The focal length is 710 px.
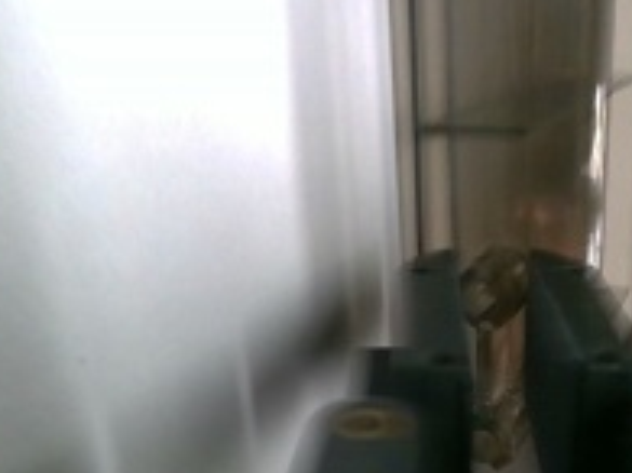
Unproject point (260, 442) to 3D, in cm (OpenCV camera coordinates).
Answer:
(-0.6, 2.4, 8.3)

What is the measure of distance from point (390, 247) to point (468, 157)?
0.056 feet

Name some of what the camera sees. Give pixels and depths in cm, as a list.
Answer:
- small brass drawer handle [491, 429]: 9.4 cm

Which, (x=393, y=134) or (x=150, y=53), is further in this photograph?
(x=393, y=134)

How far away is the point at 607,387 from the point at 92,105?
0.06 meters

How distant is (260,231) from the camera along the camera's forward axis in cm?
9.1

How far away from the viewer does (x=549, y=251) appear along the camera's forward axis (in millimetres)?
95

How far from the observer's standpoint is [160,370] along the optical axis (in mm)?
79

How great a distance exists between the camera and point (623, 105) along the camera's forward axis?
9.2 centimetres

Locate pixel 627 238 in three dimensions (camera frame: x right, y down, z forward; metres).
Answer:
(0.047, 0.000, 0.100)

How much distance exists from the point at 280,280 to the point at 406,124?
2.8 centimetres

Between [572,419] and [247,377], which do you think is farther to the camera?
[247,377]

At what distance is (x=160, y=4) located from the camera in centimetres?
7.4

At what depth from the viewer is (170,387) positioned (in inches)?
3.15

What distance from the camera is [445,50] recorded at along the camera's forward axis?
9.6 centimetres

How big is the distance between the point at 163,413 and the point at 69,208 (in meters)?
0.03

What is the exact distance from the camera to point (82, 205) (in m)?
0.07
